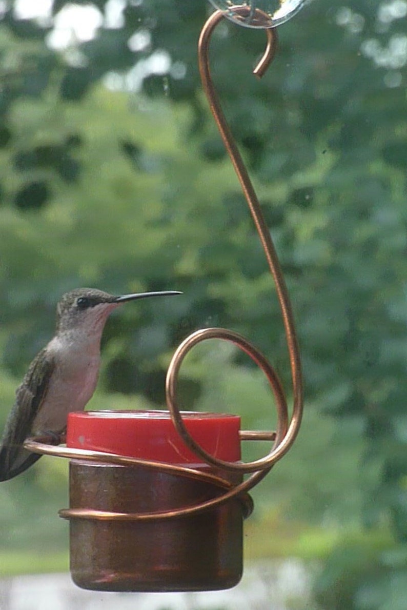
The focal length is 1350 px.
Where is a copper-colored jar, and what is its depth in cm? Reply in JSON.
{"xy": [152, 493], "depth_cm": 37.8}
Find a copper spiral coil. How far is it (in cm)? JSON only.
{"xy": [229, 335], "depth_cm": 38.4}
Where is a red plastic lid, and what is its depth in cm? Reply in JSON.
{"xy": [154, 435], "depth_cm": 37.4}
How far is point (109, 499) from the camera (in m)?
0.378
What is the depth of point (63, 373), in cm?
41.8
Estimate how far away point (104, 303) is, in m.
0.420
